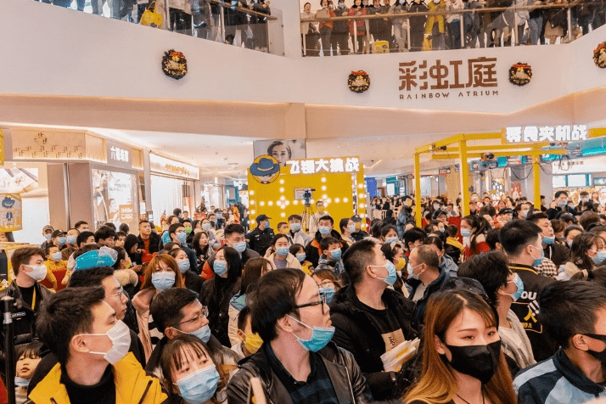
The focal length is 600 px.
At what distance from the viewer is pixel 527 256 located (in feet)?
13.6

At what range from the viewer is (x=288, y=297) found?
8.15 ft

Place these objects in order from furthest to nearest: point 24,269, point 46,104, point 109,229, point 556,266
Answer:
point 46,104 → point 109,229 → point 556,266 → point 24,269

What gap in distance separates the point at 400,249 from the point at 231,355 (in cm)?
375

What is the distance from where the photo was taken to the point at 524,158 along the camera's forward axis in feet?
57.0

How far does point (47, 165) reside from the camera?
42.4 feet

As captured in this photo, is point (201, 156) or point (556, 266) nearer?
point (556, 266)

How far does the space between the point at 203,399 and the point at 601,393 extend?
1510mm

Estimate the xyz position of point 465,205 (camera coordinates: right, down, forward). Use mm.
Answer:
(3441, 76, 12907)

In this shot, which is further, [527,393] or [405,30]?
[405,30]

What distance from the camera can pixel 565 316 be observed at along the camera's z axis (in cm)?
235

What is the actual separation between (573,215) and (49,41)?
964 centimetres

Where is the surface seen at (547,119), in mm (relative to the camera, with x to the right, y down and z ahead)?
(6044, -2059, 15102)

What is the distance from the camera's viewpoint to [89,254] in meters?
4.14

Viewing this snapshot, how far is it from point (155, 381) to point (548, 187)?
23153 mm

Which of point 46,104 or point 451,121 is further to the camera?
point 451,121

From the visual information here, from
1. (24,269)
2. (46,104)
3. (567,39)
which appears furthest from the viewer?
(567,39)

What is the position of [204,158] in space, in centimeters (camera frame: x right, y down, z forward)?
(-375, -167, 2249)

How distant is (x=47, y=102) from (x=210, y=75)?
3365 mm

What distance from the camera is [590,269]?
5.29 meters

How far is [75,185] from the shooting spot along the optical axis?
1299cm

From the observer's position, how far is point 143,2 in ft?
37.8

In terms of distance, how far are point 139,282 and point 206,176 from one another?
29.9m
